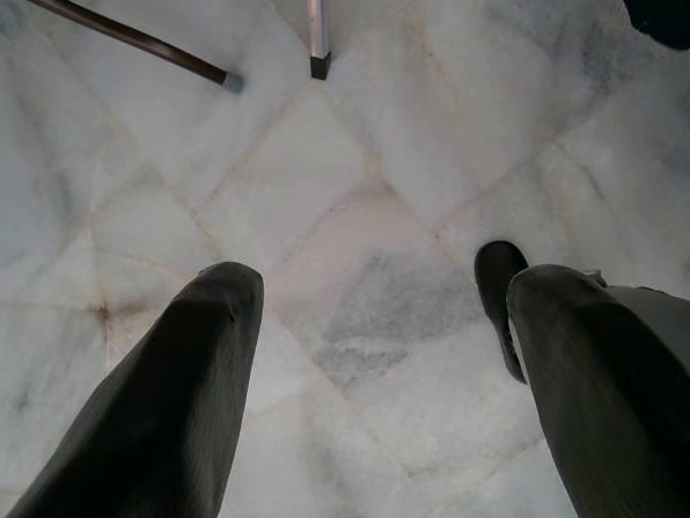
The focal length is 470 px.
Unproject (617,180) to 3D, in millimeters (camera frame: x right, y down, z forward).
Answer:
(355, -102, 600)

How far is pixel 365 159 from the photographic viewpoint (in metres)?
0.648

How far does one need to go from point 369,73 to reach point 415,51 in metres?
0.067

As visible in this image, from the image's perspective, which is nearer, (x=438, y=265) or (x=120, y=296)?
(x=438, y=265)

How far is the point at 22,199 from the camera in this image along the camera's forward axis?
0.750 metres

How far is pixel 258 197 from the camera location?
0.676 m

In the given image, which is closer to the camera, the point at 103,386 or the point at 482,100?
the point at 103,386

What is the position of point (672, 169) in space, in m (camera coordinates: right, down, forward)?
(0.420, -0.114, 0.589)

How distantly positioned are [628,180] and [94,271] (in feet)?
2.556

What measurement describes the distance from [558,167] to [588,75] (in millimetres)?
123

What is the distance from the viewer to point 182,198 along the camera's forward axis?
69.7 centimetres

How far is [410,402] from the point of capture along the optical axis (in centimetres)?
65.8

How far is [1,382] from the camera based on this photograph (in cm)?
78.2

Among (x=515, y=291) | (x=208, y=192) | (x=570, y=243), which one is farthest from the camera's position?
(x=208, y=192)

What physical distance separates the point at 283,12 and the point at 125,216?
1.241ft

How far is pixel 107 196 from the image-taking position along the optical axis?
721 mm

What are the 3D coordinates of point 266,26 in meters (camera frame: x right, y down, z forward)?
(-0.110, -0.327, 0.658)

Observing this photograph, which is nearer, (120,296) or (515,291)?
(515,291)

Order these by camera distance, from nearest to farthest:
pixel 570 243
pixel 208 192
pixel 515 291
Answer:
pixel 515 291 < pixel 570 243 < pixel 208 192

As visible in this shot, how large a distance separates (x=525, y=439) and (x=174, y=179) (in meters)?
0.621

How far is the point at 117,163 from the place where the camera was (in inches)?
28.10

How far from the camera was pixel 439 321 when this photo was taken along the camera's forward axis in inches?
25.36
